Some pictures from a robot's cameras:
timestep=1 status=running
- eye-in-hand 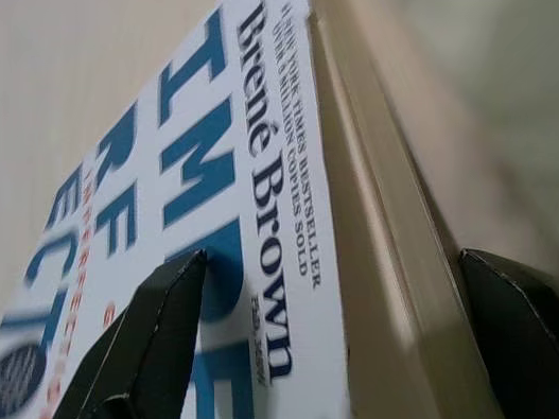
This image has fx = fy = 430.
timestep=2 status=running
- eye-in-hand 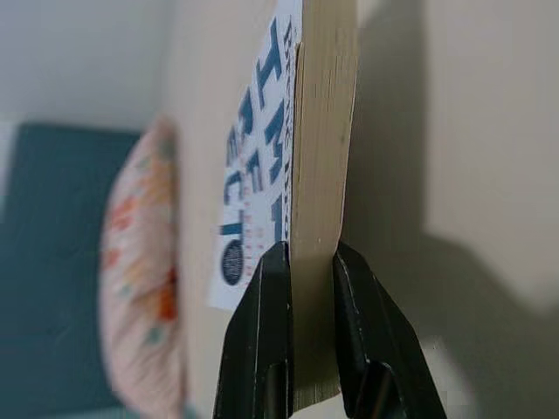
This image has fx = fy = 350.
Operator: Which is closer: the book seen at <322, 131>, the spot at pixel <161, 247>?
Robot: The book seen at <322, 131>, it seems.
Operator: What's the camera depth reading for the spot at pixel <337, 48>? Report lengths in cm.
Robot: 8.9cm from the camera.
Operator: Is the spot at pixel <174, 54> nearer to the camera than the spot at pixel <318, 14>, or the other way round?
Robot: That's the spot at pixel <318, 14>.
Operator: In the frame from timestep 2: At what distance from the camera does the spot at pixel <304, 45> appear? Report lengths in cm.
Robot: That's 8.8cm.
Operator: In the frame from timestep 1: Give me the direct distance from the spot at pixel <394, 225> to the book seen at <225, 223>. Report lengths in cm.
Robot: Straight line: 4.6cm.
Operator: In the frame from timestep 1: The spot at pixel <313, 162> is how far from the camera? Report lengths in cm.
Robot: I'd estimate 9.8cm.
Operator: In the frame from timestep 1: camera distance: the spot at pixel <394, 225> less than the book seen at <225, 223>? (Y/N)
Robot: Y
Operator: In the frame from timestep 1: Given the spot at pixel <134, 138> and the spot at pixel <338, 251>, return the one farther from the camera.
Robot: The spot at pixel <134, 138>, I'd say.
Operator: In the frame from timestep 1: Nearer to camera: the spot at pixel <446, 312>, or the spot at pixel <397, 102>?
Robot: The spot at pixel <446, 312> is closer.
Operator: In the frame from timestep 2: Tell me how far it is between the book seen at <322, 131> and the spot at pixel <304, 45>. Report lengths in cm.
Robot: About 2.2cm, straight-line.
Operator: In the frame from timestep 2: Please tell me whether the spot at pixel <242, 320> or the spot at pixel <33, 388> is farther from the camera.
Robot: That would be the spot at pixel <33, 388>.
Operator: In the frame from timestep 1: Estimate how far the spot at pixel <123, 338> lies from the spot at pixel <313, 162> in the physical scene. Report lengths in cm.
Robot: approx 5.3cm
